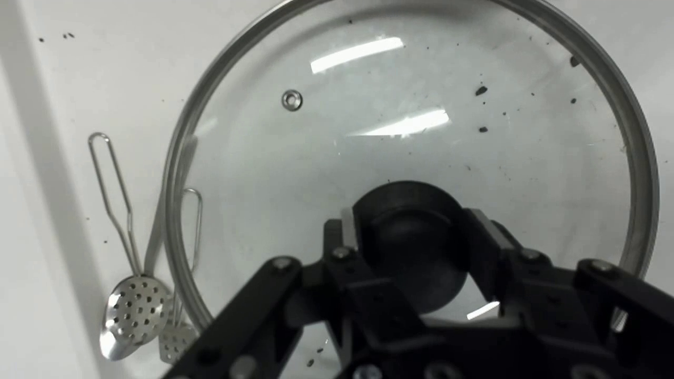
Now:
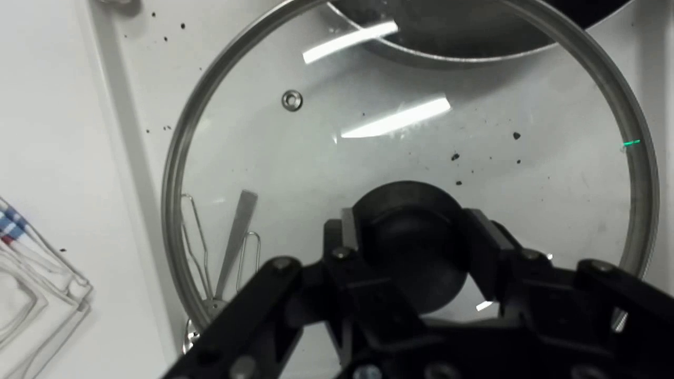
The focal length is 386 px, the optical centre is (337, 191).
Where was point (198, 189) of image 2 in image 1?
[116, 126]
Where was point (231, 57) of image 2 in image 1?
moved
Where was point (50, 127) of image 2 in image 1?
out of view
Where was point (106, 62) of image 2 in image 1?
out of view
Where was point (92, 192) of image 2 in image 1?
out of view
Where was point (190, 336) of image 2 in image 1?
[110, 321]
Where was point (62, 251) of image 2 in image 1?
out of view
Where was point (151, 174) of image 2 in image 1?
[50, 103]
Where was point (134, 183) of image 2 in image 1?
[22, 113]
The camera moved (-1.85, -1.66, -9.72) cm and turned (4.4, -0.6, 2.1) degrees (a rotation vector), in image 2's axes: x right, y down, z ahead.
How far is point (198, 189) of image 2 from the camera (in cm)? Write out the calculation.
Match in image 1: (116, 126)
Lens distortion: small
Without the rotation = (116, 126) rotated by (-4.4, 0.6, -2.1) degrees = (122, 164)
Shift in x = 122 - 198 = -76 px
Pixels from centre = 122 - 337 = -215 px
Depth = (focal length × move right - pixels from centre × move ahead) / shift = (386 × (-1.85) - (-215) × (-9.72)) / (-76) = (-714.1 - 2089.8) / (-76) = -2803.9 / (-76) = 36.9 cm
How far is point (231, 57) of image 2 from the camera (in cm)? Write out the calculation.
Match in image 1: it moved, so can't triangulate
Depth ≈ 19.9 cm
